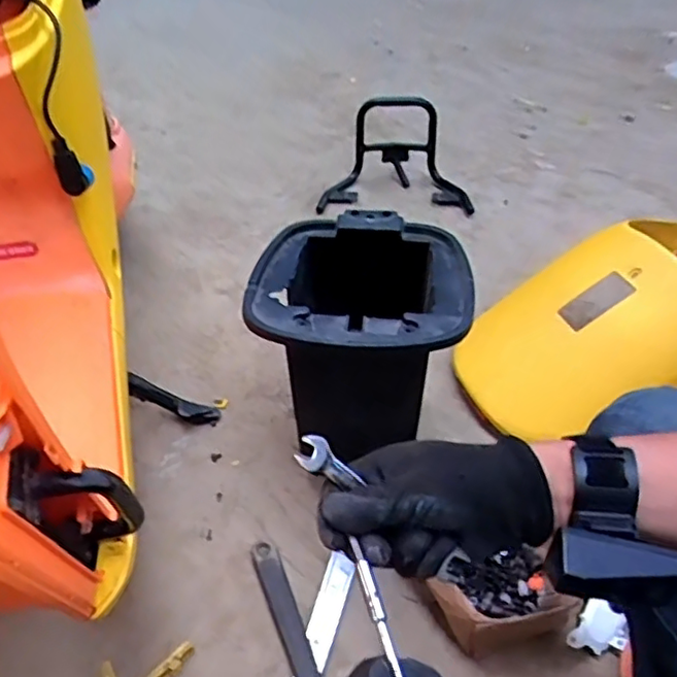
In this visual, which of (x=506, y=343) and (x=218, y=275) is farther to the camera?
(x=218, y=275)

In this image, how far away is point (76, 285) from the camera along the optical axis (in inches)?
33.79

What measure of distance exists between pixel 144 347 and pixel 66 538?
587mm

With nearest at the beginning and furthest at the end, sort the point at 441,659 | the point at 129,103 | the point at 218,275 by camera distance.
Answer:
the point at 441,659 < the point at 218,275 < the point at 129,103

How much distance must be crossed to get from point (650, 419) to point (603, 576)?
163 millimetres

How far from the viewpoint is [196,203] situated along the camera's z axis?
146.2cm

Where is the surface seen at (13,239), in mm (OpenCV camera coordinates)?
(-414, -126, 808)

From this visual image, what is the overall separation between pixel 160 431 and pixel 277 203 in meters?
0.666

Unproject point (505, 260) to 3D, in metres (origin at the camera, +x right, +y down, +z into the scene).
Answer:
(0.331, -0.155, 1.278)

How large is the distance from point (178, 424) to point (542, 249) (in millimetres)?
809

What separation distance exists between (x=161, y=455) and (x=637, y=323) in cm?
74.3

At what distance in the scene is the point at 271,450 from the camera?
97.9cm

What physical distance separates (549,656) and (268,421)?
50.2 cm

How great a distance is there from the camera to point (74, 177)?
0.776 metres

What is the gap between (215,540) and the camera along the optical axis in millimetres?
854

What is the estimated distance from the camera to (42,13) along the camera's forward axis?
2.312ft

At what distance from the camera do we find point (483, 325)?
1001mm

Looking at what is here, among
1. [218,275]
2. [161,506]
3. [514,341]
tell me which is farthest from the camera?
[218,275]

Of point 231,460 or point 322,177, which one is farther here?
point 322,177

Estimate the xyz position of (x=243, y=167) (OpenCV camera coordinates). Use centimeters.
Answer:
(-22.6, -40.7, 152.3)

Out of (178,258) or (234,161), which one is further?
(234,161)

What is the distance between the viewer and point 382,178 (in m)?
1.492

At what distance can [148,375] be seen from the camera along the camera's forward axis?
3.528 ft
